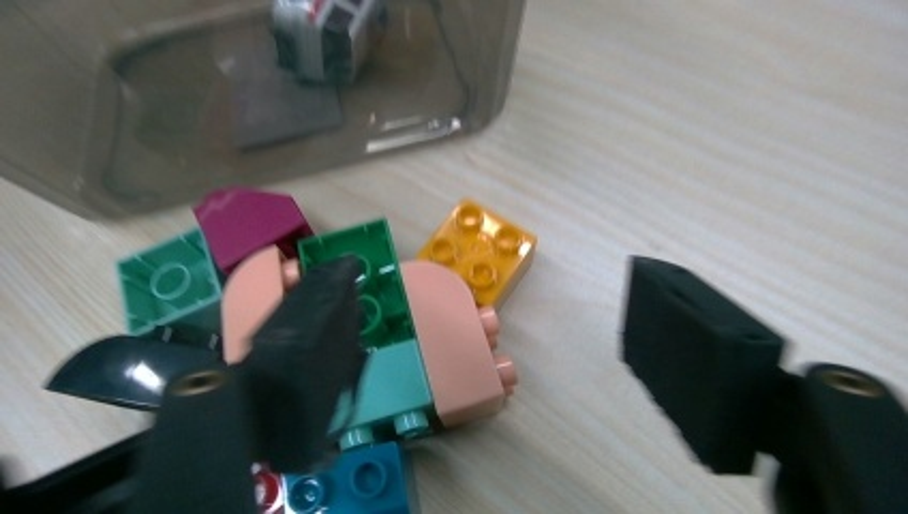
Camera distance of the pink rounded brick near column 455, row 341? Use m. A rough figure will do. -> 0.13 m
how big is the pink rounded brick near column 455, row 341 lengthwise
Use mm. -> 45 mm
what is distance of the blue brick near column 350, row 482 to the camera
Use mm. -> 120 mm
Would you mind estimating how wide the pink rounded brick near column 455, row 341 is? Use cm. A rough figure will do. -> 2 cm
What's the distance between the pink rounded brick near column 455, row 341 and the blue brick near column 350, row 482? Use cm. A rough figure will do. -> 5 cm
